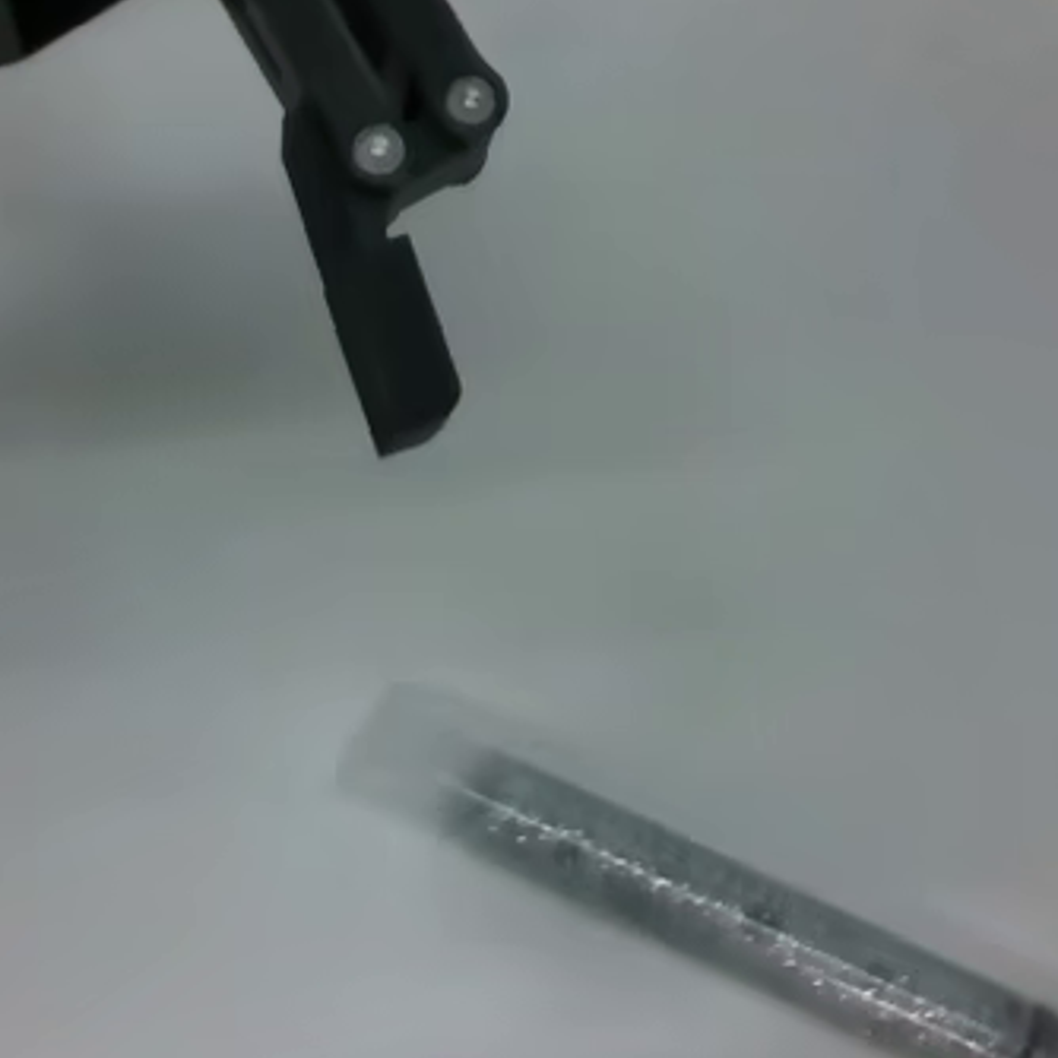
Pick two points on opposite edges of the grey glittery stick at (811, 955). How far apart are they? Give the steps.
Physical size ≈ 1.3 cm
Edges: (788, 1001), (834, 911)
Size in pixels = √((834 - 788)² + (1001 - 911)²) = 101 px
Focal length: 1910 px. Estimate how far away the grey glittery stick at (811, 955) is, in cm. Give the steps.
Distance from the camera = focal length × physical size / size in pixels = 1910 × 1.3 / 101 = 24.6 cm
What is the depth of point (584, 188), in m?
0.30
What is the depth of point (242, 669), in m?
0.28
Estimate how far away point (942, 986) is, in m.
0.25
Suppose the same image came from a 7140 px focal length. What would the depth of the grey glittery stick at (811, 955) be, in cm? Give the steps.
Distance from the camera = focal length × physical size / size in pixels = 7140 × 1.3 / 101 = 91.9 cm
